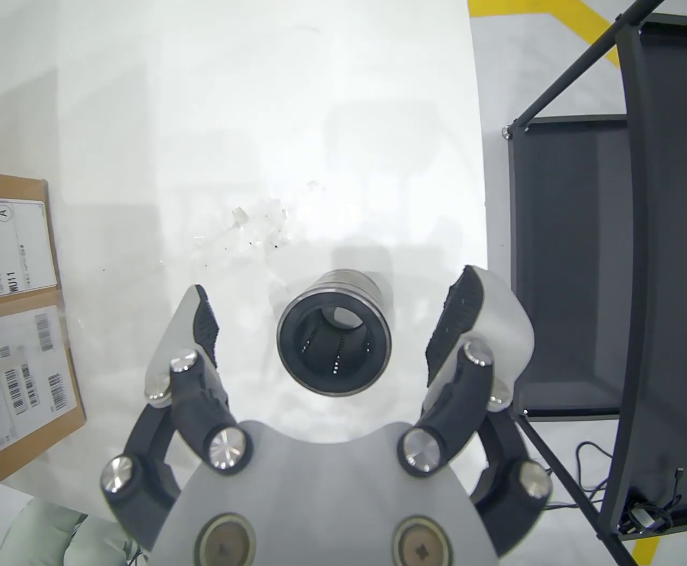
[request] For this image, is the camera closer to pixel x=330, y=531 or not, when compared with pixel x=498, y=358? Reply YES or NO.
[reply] YES.
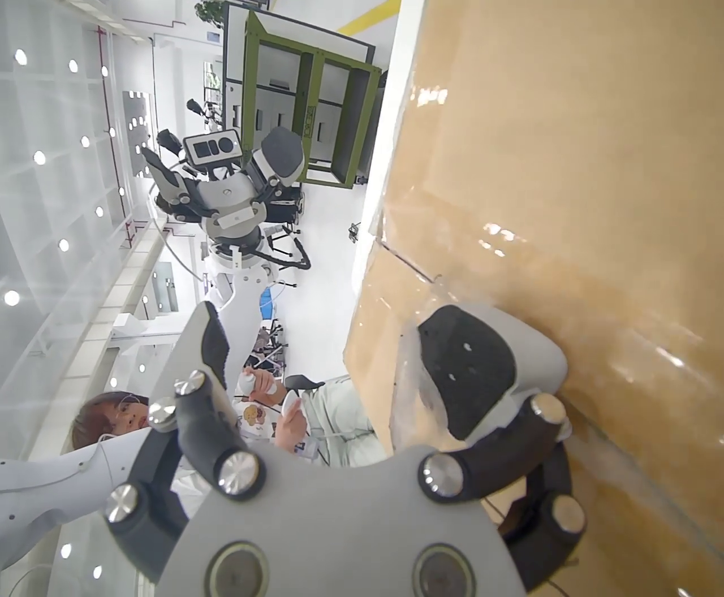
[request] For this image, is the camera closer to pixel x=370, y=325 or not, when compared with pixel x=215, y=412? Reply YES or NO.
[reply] NO.
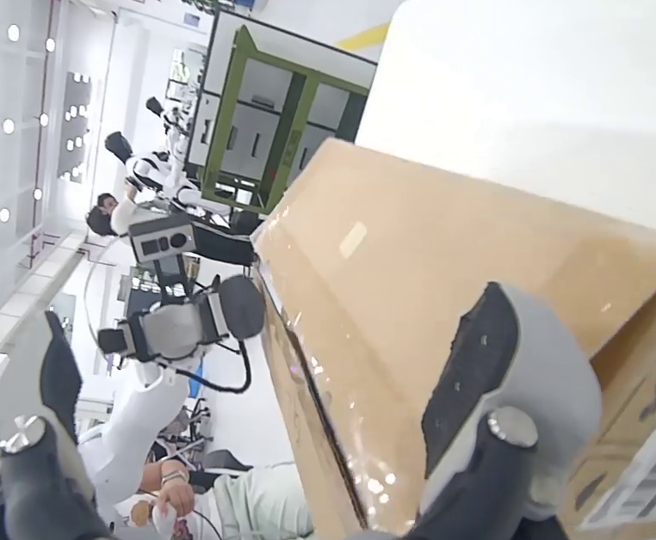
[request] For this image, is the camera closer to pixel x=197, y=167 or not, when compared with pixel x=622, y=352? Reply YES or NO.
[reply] NO.
